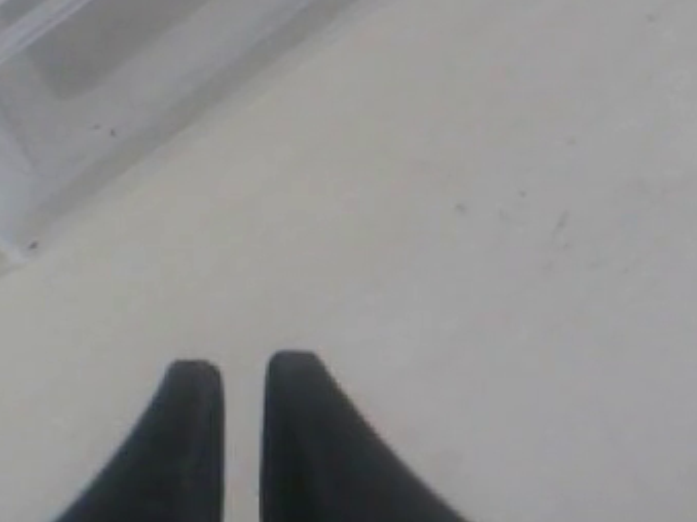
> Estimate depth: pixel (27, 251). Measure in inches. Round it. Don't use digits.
Fourteen inches.
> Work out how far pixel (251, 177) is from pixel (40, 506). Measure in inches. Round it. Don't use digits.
Five inches.
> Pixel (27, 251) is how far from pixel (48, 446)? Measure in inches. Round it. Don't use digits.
Three inches.
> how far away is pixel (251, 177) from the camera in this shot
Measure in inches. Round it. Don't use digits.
Thirteen inches.
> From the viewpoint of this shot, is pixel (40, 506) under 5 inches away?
Nope.
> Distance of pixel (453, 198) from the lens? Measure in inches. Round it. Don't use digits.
Twelve inches.
